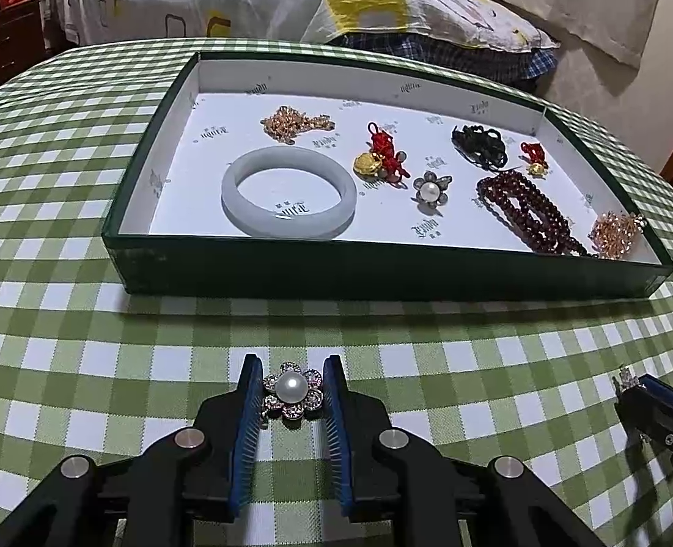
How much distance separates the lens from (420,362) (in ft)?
0.479

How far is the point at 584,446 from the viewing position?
0.429ft

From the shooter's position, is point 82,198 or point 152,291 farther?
point 82,198

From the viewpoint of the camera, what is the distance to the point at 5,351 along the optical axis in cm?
10.7

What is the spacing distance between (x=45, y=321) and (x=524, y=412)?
20.5 centimetres

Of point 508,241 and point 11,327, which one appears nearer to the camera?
point 11,327

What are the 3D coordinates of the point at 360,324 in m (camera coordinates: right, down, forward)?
(0.010, 0.021, 0.153)

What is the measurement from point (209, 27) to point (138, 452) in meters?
0.745

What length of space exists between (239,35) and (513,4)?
1412 millimetres

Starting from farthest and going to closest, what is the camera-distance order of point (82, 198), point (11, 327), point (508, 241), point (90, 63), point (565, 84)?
point (565, 84) > point (90, 63) > point (508, 241) > point (82, 198) > point (11, 327)

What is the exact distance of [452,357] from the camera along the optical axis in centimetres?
15.0

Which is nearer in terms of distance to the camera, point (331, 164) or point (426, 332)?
point (426, 332)

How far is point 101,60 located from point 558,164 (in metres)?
0.537

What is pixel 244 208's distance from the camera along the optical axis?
0.172 metres

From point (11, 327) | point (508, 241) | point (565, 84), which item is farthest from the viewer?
point (565, 84)

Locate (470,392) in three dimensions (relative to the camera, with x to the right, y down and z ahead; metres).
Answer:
(0.055, 0.048, 0.141)

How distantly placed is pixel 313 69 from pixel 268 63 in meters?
0.036

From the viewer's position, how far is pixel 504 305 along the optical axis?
175 mm

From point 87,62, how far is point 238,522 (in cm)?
51.7

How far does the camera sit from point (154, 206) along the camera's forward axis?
170 mm

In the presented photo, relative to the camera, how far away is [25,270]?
0.435 ft

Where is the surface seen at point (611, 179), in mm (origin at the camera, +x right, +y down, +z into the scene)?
(230, -76, 242)

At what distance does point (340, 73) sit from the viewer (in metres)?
0.274
